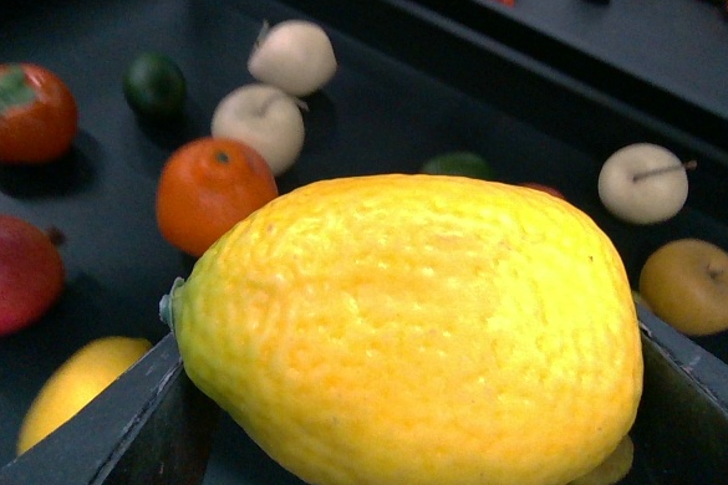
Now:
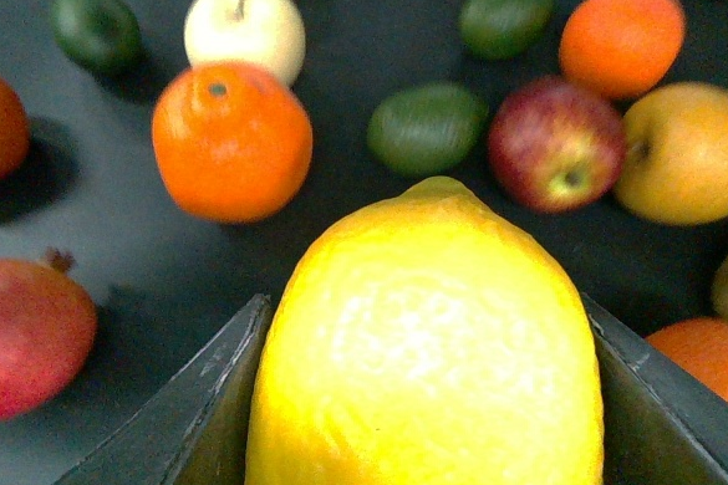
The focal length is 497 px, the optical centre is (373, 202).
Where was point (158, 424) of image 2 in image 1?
on the gripper
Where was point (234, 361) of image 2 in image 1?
on the gripper
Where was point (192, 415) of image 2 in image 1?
on the gripper
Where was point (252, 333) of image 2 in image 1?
on the gripper
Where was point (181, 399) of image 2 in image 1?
on the gripper
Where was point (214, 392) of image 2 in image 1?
on the gripper
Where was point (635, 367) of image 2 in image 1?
on the gripper
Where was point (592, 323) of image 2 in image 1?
on the gripper
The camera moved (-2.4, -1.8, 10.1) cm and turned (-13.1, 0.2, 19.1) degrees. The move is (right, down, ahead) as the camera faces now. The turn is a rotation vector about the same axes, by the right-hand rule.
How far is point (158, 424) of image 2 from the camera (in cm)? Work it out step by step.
Same point in image 1: it moves with the camera, so can't triangulate
Depth ≈ 6.4 cm
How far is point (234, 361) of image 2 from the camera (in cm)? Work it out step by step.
Same point in image 1: it moves with the camera, so can't triangulate
Depth ≈ 7.7 cm
